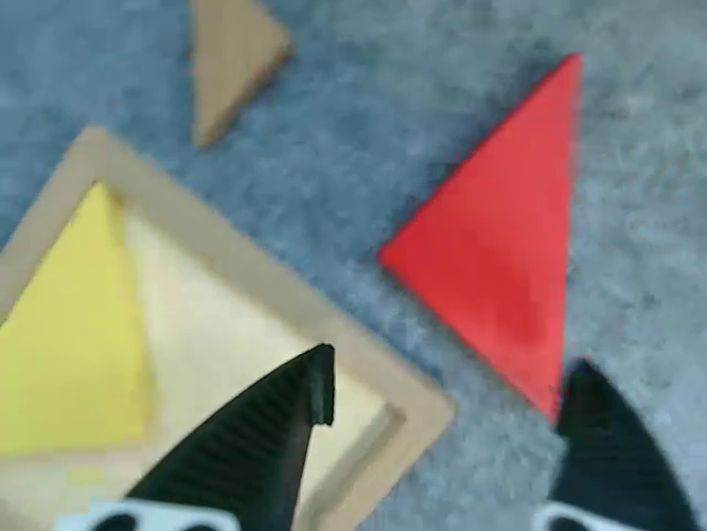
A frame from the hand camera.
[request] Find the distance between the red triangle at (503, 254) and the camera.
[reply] about 0.131 m
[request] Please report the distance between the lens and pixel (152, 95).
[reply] about 0.131 m
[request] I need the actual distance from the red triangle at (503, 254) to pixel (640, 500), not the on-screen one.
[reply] about 0.067 m
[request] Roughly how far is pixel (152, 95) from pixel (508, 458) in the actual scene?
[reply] about 0.141 m
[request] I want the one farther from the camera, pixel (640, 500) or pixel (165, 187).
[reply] pixel (165, 187)
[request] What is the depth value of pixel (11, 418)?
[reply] about 0.137 m
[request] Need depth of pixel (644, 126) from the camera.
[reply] about 0.130 m
